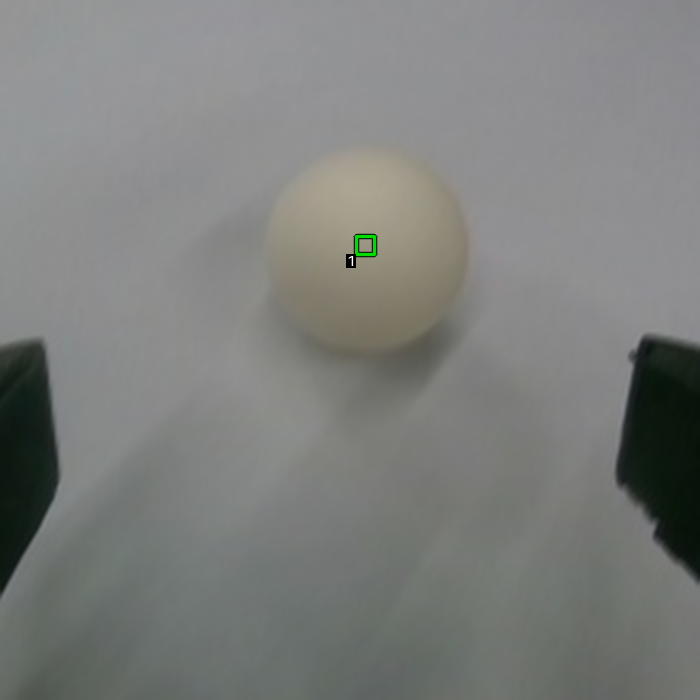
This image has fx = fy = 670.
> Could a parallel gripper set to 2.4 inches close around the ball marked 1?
yes
